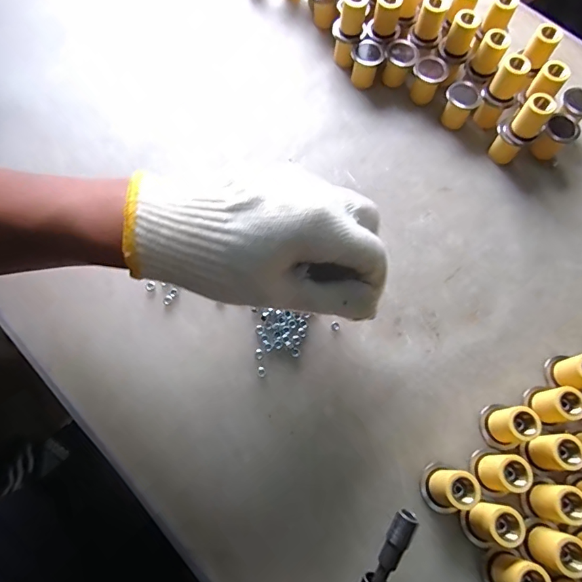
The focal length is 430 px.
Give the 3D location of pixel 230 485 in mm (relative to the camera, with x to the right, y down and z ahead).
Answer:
(-40, 129, 287)

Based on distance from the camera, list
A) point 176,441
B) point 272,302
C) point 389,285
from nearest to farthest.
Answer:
point 272,302 < point 176,441 < point 389,285

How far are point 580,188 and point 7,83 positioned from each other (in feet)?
1.749

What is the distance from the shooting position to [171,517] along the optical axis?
0.927 ft

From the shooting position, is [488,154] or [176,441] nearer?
[176,441]

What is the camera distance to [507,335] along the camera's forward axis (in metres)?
0.337

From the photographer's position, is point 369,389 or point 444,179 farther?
point 444,179

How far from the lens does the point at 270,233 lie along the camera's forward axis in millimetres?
212

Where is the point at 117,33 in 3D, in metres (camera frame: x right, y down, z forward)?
(-0.181, -0.269, 0.454)

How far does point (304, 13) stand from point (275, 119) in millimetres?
147

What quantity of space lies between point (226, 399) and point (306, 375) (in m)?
0.059

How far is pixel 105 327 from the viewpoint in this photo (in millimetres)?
324

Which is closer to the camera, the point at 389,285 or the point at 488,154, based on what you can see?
the point at 389,285

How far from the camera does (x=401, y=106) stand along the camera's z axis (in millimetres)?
418

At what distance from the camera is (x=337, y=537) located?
0.266 m

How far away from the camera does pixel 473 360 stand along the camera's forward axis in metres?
0.328

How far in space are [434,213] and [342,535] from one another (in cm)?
25.9

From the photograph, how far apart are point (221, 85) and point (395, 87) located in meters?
0.171

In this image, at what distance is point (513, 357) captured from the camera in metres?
0.331

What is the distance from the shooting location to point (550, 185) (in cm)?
38.8

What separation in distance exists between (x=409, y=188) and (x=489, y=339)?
0.476ft

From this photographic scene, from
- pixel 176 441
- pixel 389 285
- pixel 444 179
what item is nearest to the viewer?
pixel 176 441

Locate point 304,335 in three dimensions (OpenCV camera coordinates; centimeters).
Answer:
(1.0, 3.3, 32.1)
